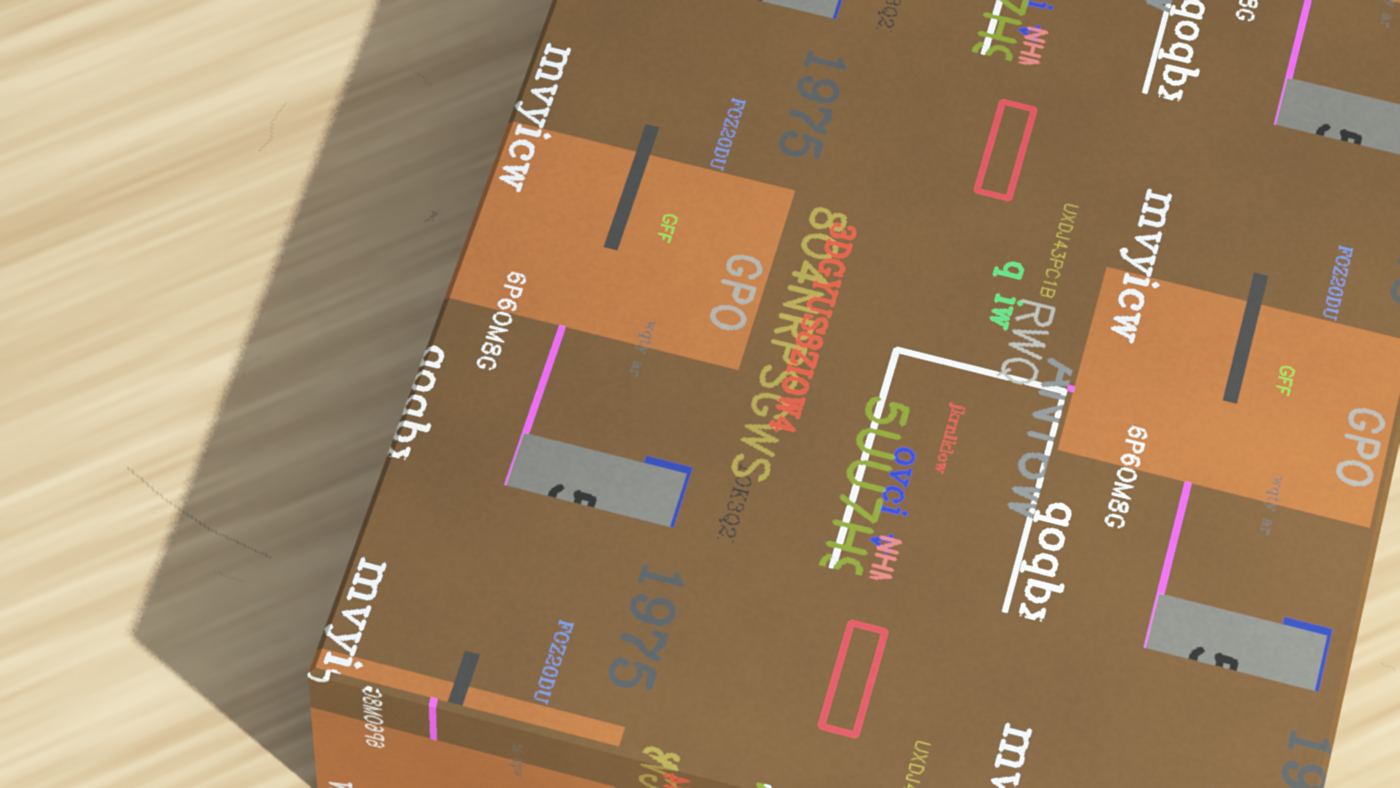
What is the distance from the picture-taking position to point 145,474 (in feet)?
1.959

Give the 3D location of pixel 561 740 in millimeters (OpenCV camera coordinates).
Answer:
(-17, 43, 541)

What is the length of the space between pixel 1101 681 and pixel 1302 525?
35 mm

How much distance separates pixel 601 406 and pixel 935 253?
50mm

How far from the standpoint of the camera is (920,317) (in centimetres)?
57.5

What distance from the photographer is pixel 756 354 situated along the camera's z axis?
57.1cm

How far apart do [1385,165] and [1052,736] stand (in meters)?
0.099

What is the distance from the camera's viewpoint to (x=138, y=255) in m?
0.616

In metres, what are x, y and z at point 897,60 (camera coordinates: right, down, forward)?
(0.027, -0.045, 0.596)

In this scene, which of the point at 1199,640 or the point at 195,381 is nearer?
the point at 1199,640

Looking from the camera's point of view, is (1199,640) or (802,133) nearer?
(1199,640)

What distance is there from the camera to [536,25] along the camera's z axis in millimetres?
639

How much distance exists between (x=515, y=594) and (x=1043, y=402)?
0.242 feet

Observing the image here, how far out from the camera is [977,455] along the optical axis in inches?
22.20

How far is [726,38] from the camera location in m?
0.597

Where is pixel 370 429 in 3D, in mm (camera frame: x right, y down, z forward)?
(-45, 5, 602)

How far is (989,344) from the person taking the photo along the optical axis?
573 millimetres

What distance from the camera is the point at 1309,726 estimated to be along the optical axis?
545 mm

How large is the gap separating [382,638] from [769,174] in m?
0.086
